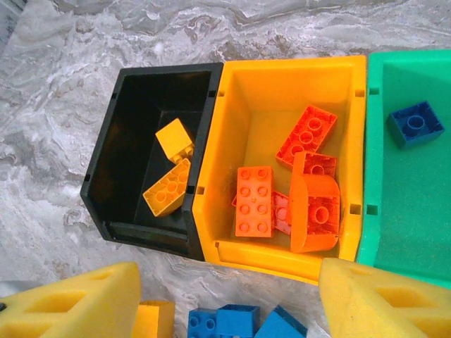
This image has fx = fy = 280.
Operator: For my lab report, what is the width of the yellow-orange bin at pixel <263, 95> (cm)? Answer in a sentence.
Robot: The span of the yellow-orange bin at pixel <263, 95> from edge to edge is 12.0 centimetres.
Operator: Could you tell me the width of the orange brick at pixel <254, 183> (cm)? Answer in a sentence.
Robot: A gripper closing on the orange brick at pixel <254, 183> needs an opening of about 3.2 centimetres.
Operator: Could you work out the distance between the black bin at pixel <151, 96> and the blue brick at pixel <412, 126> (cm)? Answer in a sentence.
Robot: Taking depth into account, the black bin at pixel <151, 96> and the blue brick at pixel <412, 126> are 27.2 centimetres apart.
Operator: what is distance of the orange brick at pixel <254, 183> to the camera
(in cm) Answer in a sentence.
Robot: The distance from the camera to the orange brick at pixel <254, 183> is 25.0 centimetres.
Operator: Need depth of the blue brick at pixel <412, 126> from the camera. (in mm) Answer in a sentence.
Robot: The estimated depth of the blue brick at pixel <412, 126> from the camera is 245 millimetres.
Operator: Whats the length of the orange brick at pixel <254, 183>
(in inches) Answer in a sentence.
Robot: The longest side of the orange brick at pixel <254, 183> is approximately 2.4 inches.
